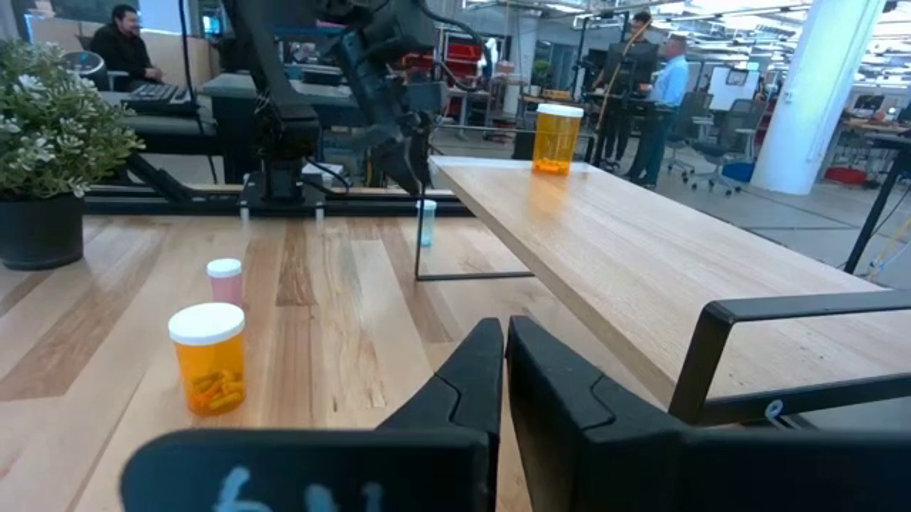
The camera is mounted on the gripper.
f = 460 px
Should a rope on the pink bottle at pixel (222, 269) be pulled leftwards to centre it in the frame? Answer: no
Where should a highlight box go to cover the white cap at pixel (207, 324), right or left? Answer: left
